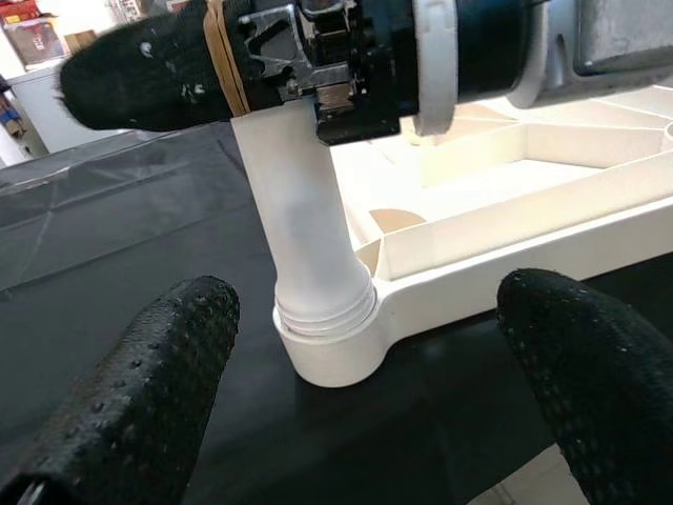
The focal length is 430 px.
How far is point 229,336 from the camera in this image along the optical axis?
3.72 inches

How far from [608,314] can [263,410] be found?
0.181 m

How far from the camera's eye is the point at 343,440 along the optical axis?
0.197 metres

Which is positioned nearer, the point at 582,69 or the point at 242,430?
the point at 582,69

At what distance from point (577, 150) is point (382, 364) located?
9.79 inches

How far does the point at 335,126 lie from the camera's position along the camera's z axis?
13.0 cm

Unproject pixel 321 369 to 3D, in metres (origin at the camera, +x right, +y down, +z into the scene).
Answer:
(-0.009, 0.057, 0.208)

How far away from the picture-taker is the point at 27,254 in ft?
1.483

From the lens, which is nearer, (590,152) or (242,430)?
(242,430)

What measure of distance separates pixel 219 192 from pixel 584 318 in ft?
1.539

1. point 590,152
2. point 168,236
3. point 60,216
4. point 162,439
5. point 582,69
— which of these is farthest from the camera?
point 60,216

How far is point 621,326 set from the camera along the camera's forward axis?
0.223ft

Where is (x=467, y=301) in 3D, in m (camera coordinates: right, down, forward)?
(0.066, 0.025, 0.220)

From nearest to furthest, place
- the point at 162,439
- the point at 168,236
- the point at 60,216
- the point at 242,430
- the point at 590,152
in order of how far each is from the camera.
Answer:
the point at 162,439 < the point at 242,430 < the point at 590,152 < the point at 168,236 < the point at 60,216

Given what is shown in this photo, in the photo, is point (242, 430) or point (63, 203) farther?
point (63, 203)

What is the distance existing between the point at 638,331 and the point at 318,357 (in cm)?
15.2

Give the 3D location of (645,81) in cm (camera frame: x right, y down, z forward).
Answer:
(7.6, -4.2, 10.6)

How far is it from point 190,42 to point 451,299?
165 mm

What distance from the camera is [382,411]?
203 millimetres

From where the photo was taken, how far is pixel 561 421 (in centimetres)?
7.7

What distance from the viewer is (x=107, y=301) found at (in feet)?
1.106

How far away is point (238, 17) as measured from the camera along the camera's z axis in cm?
10.3

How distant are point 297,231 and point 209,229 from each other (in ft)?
0.867
